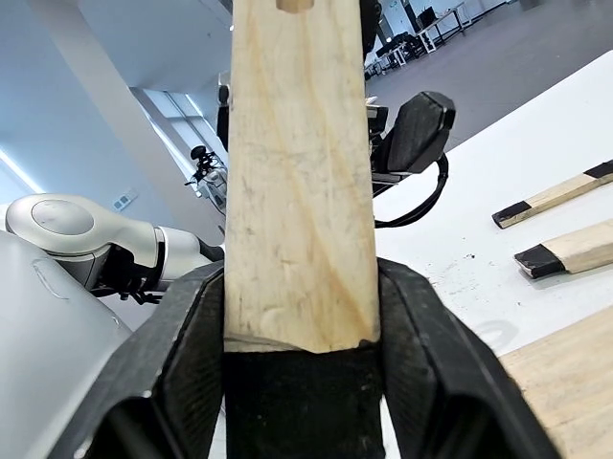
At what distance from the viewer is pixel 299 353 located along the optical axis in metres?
0.074

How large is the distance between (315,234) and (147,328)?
4.4 cm

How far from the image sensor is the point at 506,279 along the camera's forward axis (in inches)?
11.84

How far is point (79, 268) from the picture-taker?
265mm

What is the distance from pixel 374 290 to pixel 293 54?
0.236 ft

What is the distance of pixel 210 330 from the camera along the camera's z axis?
6.9 cm

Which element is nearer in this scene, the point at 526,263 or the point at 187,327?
the point at 187,327

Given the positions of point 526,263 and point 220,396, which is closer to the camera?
point 220,396

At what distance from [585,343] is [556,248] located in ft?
0.308

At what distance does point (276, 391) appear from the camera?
0.074 m

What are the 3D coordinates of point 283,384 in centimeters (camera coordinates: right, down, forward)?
(-0.5, 3.5, 7.4)

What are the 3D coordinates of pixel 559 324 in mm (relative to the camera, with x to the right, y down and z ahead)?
(208, 63, 235)

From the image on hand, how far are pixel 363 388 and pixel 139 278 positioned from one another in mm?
293

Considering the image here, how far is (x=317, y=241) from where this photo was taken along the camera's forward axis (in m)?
0.077

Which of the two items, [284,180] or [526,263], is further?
[526,263]

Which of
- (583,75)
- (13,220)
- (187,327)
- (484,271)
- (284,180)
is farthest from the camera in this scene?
(583,75)

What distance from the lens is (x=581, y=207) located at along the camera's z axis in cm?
31.1

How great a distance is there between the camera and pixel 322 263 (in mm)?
76

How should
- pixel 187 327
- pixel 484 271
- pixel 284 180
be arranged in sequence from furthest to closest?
pixel 484 271 → pixel 284 180 → pixel 187 327

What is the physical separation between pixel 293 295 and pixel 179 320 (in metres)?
0.027

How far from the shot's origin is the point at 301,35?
8.6 cm

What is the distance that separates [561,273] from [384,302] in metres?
0.289

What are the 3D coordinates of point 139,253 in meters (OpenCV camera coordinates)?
(-0.169, 0.007, 0.298)
